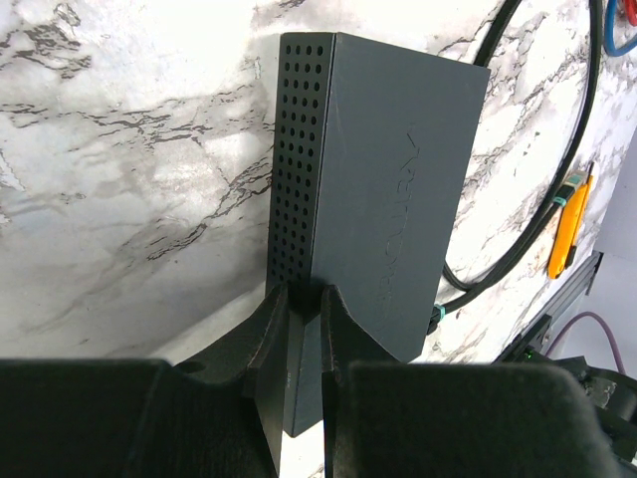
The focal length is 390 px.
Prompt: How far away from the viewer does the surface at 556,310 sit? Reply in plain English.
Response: Somewhere near 0.603 m.

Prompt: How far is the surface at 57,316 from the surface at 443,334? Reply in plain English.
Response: My estimate is 0.281 m.

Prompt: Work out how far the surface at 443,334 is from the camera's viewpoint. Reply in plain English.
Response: About 0.322 m from the camera.

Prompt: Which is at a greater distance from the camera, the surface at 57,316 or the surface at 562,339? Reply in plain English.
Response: The surface at 562,339 is further away.

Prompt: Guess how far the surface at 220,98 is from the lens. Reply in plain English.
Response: It's 0.119 m away.

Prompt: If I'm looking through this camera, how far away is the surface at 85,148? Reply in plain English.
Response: Roughly 0.099 m from the viewpoint.

